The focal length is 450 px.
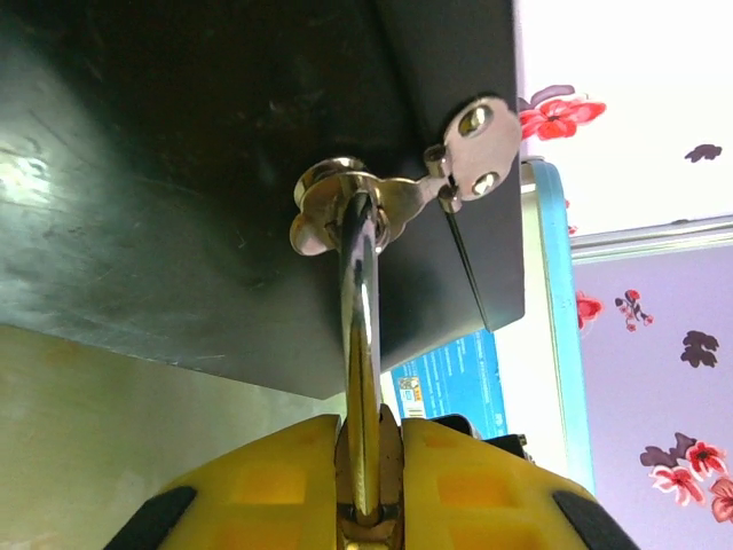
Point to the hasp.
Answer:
[344, 206]

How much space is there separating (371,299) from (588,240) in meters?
0.774

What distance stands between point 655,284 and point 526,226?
49.5 cm

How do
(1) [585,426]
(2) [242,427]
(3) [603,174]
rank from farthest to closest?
1. (3) [603,174]
2. (1) [585,426]
3. (2) [242,427]

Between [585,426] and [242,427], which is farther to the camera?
[585,426]

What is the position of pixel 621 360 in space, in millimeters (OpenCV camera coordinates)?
(383, 129, 671)

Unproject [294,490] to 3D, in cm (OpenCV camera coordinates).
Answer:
(-1.1, 3.3, 6.9)

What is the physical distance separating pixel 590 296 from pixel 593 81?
0.354m

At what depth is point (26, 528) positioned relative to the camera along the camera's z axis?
0.404ft

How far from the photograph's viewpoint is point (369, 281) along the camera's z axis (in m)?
0.070

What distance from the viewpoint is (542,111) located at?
0.548 m

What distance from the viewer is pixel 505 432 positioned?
0.408 meters

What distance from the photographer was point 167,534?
0.179 feet

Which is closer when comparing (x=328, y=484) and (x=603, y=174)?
(x=328, y=484)

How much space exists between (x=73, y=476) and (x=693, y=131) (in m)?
0.707

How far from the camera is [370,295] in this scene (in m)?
0.071

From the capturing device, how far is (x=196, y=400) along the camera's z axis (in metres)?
0.194

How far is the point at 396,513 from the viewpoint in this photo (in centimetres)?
7.2
